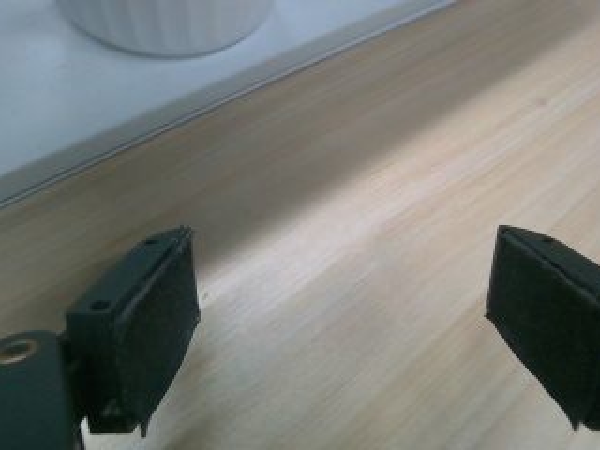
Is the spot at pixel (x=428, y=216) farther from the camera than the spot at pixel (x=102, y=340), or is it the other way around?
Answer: the spot at pixel (x=428, y=216)
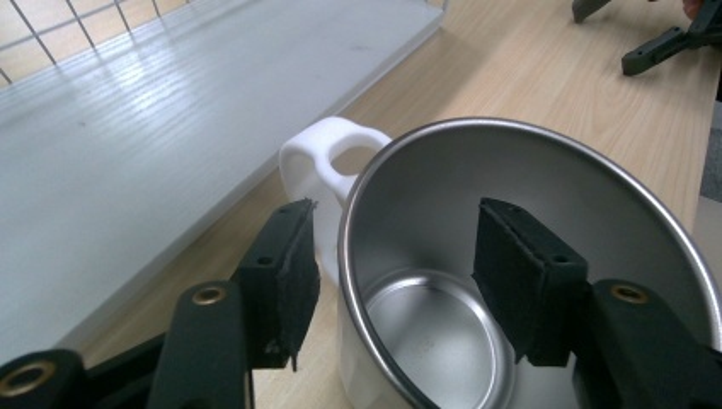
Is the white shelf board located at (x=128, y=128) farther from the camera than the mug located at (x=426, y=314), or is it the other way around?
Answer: the white shelf board
